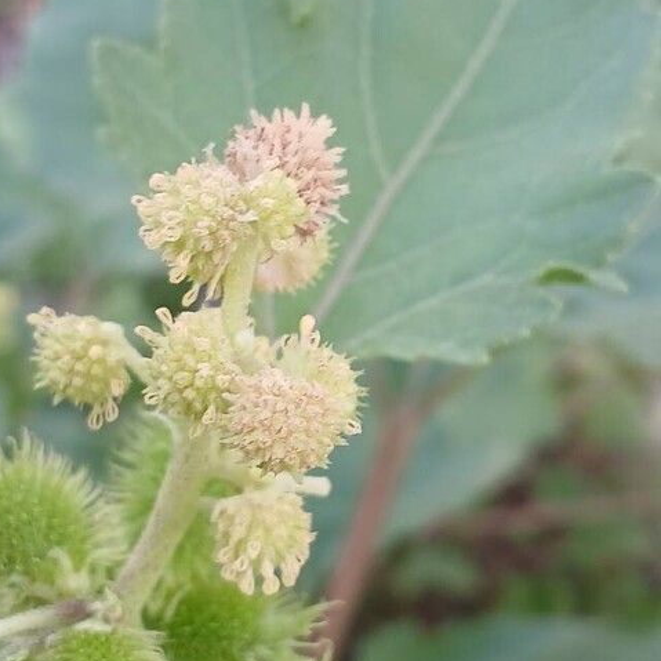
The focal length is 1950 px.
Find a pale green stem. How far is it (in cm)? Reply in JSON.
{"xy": [164, 523], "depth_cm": 12.0}
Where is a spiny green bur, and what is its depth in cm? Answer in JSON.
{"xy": [26, 525], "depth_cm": 12.5}
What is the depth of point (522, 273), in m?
0.142
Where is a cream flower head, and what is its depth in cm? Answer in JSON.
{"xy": [214, 218], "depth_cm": 11.8}
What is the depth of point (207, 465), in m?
0.120
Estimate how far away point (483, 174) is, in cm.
15.2
